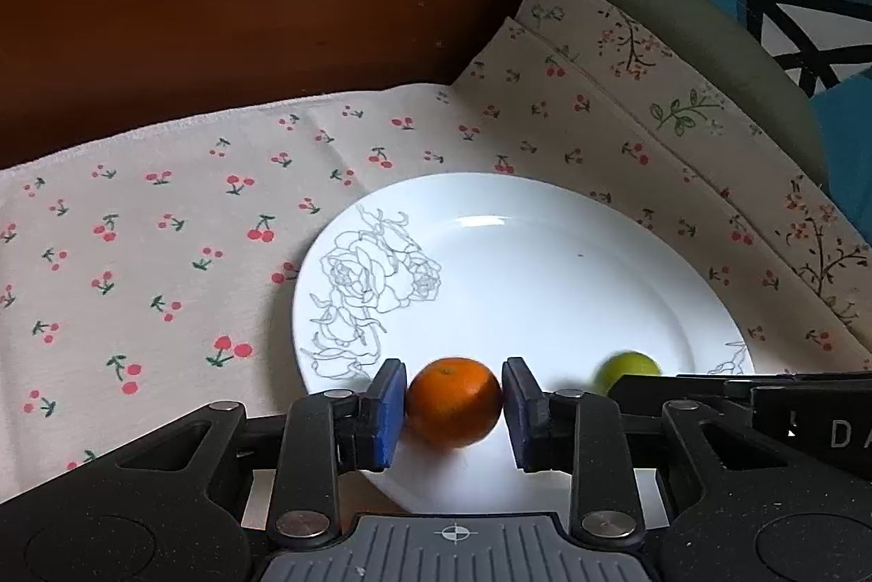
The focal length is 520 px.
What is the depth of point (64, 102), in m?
0.23
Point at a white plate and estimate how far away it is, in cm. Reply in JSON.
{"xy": [489, 268], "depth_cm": 24.3}
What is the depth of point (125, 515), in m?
0.05
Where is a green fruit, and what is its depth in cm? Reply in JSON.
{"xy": [617, 360], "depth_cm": 19.7}
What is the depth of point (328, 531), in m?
0.06
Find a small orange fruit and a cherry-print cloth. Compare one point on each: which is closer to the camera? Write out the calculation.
Small orange fruit: pixel (454, 402), depth: about 13.6 cm
Cherry-print cloth: pixel (80, 297), depth: about 17.7 cm
Depths: 13.6 < 17.7
Answer: small orange fruit
